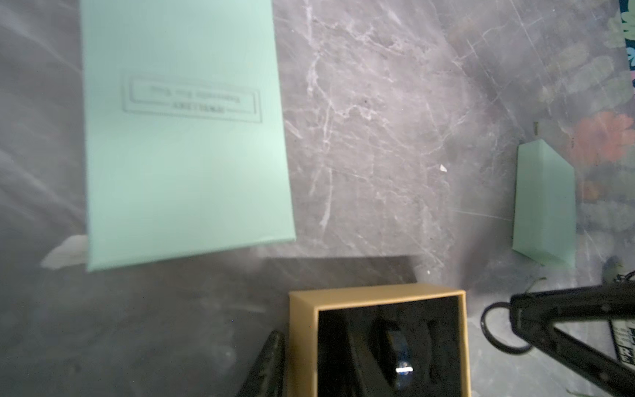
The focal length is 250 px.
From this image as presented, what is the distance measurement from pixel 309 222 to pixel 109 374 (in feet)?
0.255

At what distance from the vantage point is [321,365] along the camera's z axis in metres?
0.088

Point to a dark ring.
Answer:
[399,357]

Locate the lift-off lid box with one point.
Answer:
(377, 297)

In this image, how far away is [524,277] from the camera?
17.5 centimetres

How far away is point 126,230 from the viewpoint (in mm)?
69

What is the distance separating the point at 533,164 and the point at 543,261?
2.66 inches

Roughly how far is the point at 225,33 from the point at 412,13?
124 mm

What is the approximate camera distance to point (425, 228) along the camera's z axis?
0.138 meters

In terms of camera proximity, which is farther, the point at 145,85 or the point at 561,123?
the point at 561,123

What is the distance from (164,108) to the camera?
0.258 ft

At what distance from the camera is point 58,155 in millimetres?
75

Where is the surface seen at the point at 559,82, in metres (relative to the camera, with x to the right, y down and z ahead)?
(0.237, -0.106, 0.246)

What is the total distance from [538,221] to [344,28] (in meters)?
0.174

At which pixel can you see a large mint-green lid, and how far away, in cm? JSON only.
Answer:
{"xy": [182, 120], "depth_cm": 8.2}

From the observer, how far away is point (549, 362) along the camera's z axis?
0.176 metres

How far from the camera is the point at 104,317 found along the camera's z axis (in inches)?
2.93

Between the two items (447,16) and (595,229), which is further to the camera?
(595,229)

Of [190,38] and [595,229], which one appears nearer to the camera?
[190,38]

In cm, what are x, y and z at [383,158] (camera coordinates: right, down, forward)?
(3.4, -1.9, 13.1)
